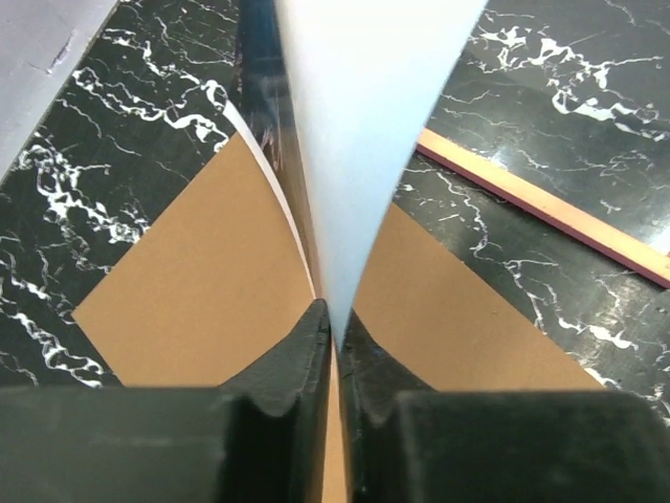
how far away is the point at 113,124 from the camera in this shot 50.3 centimeters
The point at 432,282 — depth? 38.2 centimeters
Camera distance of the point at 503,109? 39.6 centimeters
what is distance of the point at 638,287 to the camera 34.5 centimeters
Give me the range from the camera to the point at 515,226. 37.6 centimeters
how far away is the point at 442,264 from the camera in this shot 38.3 centimeters
